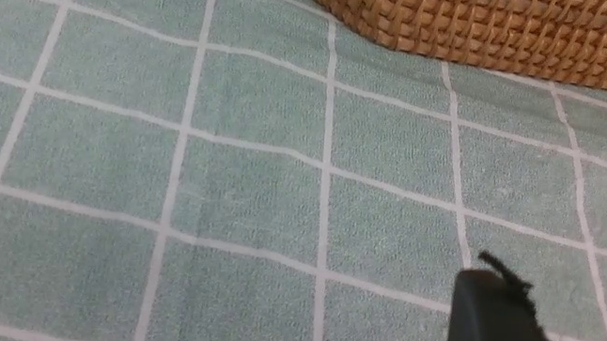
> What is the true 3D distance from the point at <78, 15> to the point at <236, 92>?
0.060 m
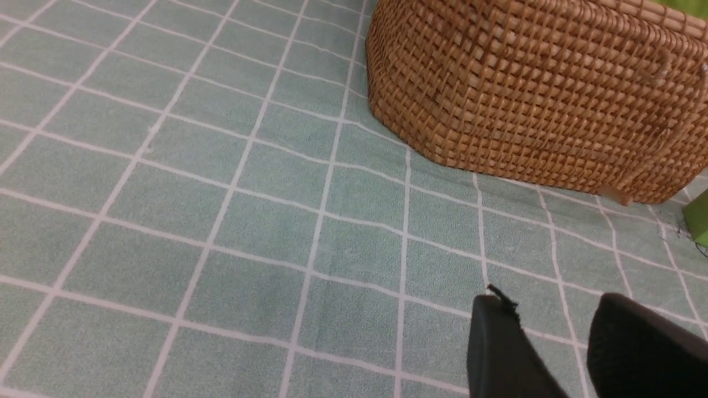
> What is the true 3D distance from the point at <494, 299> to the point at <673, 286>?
0.270 m
